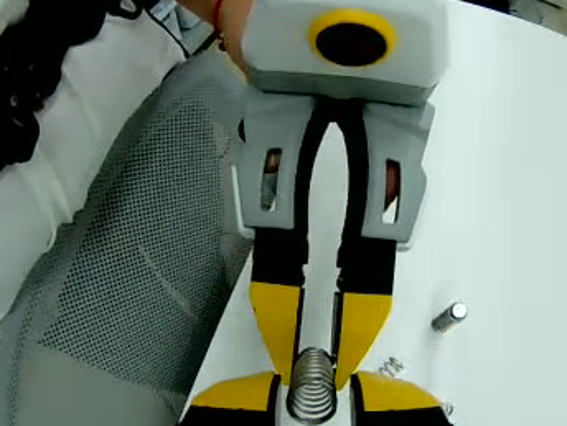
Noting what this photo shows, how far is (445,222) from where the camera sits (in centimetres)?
33.6

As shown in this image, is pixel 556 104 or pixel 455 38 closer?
pixel 556 104

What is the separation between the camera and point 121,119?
0.771ft

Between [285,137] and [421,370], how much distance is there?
24.6 centimetres

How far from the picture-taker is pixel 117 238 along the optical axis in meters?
0.29

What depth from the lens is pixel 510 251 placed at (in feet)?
1.01

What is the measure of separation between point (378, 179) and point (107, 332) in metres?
0.27

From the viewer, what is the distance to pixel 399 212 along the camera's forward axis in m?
0.14

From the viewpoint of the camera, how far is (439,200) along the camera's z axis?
0.35 meters

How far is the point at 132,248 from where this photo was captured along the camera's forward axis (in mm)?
300

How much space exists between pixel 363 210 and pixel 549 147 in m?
0.39

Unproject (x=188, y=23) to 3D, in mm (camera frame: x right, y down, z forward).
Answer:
(-551, -1049, 1696)

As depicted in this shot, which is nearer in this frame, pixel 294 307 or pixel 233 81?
pixel 294 307

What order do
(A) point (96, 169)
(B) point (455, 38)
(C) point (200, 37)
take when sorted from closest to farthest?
(A) point (96, 169), (B) point (455, 38), (C) point (200, 37)

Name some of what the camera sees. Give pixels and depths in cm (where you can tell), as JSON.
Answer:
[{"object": "spring", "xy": [310, 385], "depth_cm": 10.8}, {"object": "grey mesh chair", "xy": [112, 316]}]

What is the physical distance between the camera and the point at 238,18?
177mm

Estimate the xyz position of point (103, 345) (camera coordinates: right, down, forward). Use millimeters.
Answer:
(-168, 120, 272)
